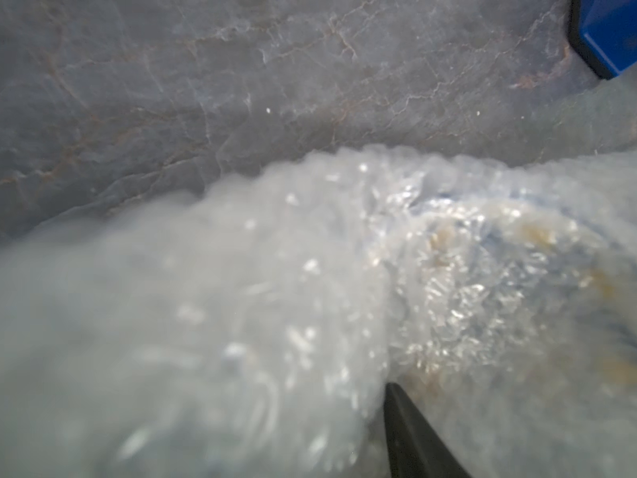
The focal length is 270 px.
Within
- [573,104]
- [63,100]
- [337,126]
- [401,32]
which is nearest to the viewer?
[63,100]

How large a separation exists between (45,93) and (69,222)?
0.039m

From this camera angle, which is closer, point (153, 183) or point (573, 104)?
point (153, 183)

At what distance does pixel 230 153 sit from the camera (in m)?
0.106

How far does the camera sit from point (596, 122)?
0.224m

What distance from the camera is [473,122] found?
163 mm

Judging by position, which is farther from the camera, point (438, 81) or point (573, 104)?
point (573, 104)

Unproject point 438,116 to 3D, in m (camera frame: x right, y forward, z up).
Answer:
(0.069, 0.153, 0.065)

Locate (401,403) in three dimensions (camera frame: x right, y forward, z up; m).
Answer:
(0.025, 0.081, -0.047)

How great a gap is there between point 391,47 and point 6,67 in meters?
0.157

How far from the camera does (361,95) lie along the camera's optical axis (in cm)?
13.3

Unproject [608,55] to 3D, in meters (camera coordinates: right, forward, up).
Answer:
(0.239, 0.219, 0.141)

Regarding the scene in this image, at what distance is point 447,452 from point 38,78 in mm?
155

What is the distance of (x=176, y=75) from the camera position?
0.102 metres

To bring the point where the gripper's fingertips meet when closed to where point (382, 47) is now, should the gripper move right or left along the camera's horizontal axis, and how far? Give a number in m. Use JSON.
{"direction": "right", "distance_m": 0.033}

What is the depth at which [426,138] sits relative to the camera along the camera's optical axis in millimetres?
147

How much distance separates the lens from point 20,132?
8.3 centimetres

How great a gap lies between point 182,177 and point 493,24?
0.224 metres

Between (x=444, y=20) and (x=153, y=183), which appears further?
(x=444, y=20)

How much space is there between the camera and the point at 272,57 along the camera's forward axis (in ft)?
0.386

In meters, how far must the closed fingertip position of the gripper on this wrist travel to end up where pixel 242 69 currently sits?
0.122

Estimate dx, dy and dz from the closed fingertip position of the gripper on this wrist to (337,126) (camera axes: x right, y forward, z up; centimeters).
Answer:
(0.8, 3.1, 10.0)

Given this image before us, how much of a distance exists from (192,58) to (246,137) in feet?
0.110

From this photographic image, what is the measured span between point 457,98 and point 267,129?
0.397 feet

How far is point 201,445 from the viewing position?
0.092m

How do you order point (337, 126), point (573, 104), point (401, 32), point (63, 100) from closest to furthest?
point (63, 100) → point (337, 126) → point (401, 32) → point (573, 104)
